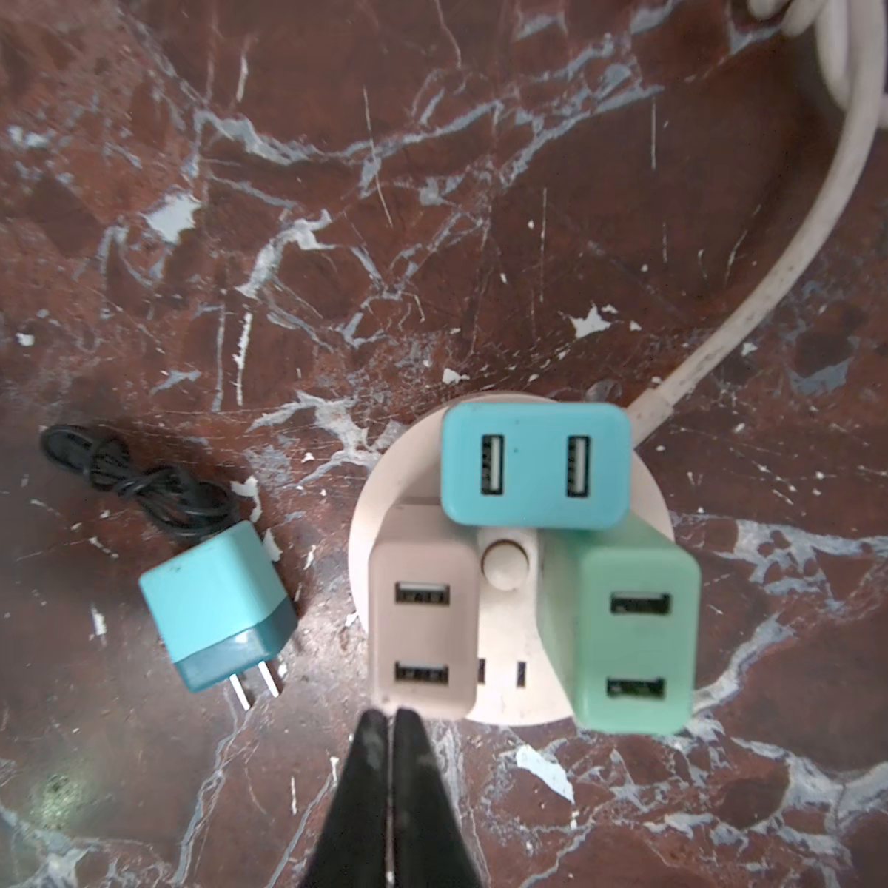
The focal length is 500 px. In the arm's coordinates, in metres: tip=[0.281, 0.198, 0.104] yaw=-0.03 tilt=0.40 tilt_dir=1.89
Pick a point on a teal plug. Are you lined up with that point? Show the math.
Teal plug: pixel (217, 599)
Spot straight below the gripper: (401, 669)
Gap right in the image ≈ -0.070 m
Gap up in the image ≈ -0.006 m (as if seen from straight overhead; perspective puts the point's pixel above the landing spot)
Image right, in the arm's axes = (cos(yaw), sin(yaw)) = (cos(-0.03), sin(-0.03)) = (1.000, -0.030)
Image up, in the arm's axes = (-sin(yaw), cos(yaw)) = (0.030, 1.000)
Move = gap right × image right + gap up × image up = -0.070 × (1.000, -0.030) + (-0.006) × (0.030, 1.000) = (-0.070, -0.004) m
Goal = tip + move = (0.281, 0.198) + (-0.070, -0.004) = (0.211, 0.194) m
Length of the move = √((-0.070)² + (-0.004)²) = 0.070 m
Lined up (within 0.02 m)? 0.070 ≥ 0.02, so no
